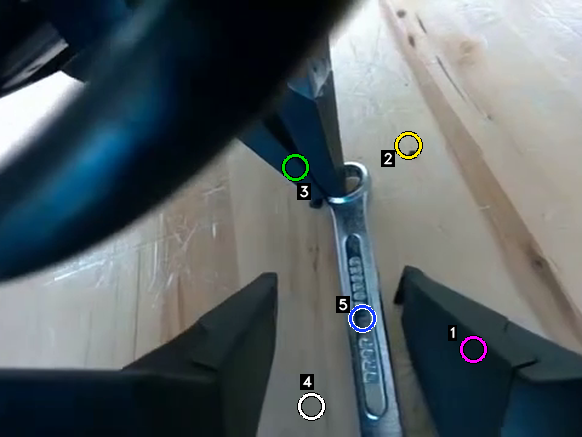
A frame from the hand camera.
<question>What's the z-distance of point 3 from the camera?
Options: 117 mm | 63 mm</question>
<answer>117 mm</answer>
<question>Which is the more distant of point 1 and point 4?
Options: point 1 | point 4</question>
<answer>point 4</answer>
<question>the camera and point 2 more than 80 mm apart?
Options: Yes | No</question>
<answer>Yes</answer>
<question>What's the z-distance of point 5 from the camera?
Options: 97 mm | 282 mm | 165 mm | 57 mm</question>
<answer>97 mm</answer>
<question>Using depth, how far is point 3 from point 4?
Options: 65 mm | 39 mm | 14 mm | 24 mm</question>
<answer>65 mm</answer>
